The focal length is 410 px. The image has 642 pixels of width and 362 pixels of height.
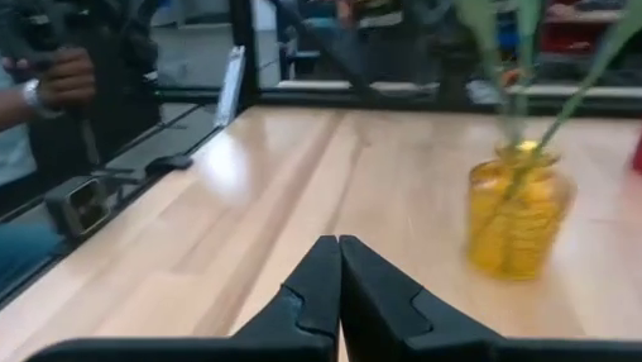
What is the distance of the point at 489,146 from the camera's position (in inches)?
22.14

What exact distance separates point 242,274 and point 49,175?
2344mm

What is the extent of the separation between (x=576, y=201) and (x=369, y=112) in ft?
1.166

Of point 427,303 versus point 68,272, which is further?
point 68,272

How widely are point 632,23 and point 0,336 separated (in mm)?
458

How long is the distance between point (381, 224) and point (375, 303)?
0.335 meters

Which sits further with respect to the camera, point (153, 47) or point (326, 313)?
point (153, 47)

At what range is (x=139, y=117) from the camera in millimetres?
2965

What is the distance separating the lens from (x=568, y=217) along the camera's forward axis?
0.405m

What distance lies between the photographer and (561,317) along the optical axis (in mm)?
293

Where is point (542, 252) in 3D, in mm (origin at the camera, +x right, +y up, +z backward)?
(166, -54, -313)

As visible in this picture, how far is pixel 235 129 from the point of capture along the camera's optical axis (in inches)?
25.56

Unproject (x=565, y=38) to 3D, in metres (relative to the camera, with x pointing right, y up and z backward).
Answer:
(1.918, 1.118, -3.281)

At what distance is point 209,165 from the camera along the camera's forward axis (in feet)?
1.751

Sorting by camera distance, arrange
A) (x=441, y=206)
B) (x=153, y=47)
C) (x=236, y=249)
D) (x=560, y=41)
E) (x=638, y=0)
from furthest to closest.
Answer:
(x=560, y=41), (x=153, y=47), (x=441, y=206), (x=236, y=249), (x=638, y=0)

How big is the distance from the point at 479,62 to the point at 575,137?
0.181 metres

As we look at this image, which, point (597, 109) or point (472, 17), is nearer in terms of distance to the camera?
point (472, 17)

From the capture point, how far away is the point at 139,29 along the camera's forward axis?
747mm

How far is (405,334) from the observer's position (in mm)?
60

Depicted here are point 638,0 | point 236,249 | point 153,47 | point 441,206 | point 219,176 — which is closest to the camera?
point 638,0

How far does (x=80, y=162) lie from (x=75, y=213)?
2.372 meters

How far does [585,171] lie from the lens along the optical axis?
490 millimetres

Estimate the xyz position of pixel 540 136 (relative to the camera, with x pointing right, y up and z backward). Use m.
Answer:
(0.308, 0.063, -0.589)
